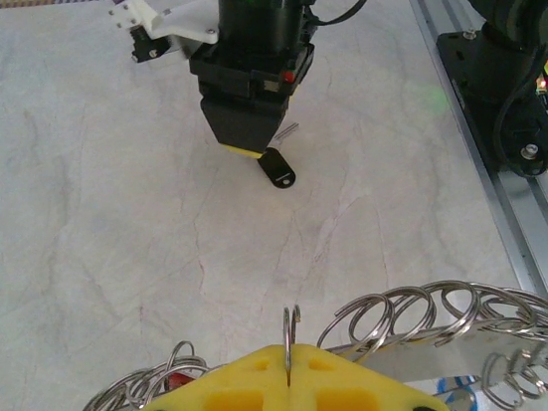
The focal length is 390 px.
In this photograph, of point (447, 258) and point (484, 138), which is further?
point (484, 138)

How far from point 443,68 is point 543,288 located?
25.8cm

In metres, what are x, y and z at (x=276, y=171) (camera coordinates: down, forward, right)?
(-0.030, 0.352, 0.003)

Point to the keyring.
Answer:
(289, 335)

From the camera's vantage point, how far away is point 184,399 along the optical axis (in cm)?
6.5

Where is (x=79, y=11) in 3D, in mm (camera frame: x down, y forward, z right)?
(-276, 569, -277)

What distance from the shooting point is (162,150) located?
1.277 ft

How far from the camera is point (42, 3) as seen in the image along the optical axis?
2.059 feet

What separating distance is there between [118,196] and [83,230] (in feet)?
0.140

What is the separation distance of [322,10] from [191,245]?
36.4 centimetres

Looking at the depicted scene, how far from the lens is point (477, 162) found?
34.2 cm

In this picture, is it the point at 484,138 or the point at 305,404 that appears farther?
the point at 484,138

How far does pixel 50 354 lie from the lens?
0.917 feet

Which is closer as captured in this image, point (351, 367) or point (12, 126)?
point (351, 367)

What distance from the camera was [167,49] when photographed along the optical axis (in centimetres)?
28.3

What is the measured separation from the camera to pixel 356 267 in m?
0.295

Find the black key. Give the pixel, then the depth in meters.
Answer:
(276, 168), 0.354 meters

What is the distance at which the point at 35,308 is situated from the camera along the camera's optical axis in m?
0.302

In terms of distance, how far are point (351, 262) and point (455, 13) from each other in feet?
1.221
